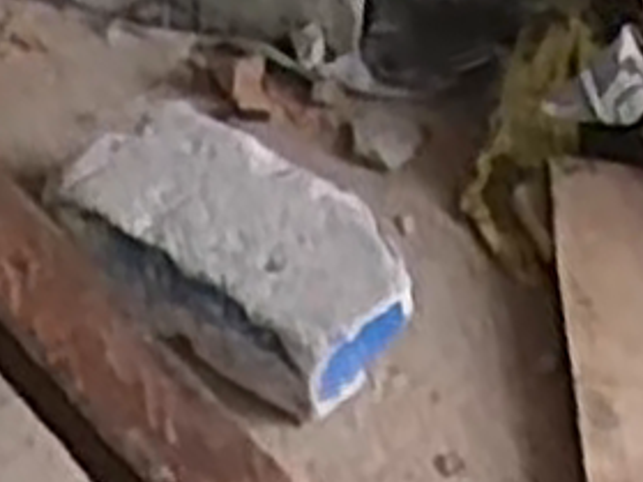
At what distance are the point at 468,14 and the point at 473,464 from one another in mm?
386

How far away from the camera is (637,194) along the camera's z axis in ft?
3.501

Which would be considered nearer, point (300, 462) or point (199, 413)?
point (199, 413)

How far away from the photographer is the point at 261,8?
1.167m

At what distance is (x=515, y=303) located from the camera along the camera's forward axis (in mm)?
1039

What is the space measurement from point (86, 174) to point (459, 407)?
243mm

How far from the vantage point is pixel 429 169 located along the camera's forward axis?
3.648 ft

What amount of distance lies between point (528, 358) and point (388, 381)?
81mm

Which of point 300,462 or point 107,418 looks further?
point 300,462

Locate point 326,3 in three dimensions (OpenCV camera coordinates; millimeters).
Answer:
(3, -153, 1151)

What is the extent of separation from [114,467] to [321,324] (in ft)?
1.552

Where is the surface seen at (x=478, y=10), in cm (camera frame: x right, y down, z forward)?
(10.8, -15.9, 123.6)

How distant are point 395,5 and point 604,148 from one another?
0.621 feet

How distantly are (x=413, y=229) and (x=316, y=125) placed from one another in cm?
10.7

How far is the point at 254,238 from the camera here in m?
0.967

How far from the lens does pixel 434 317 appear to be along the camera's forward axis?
3.378 ft

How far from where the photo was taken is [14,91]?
115.2cm

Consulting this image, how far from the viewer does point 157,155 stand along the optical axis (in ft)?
3.317

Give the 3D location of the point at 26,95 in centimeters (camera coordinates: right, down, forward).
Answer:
(-19.0, -9.4, 115.0)

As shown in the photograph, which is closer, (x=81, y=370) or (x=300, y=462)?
(x=81, y=370)

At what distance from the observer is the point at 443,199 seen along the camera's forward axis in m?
1.094
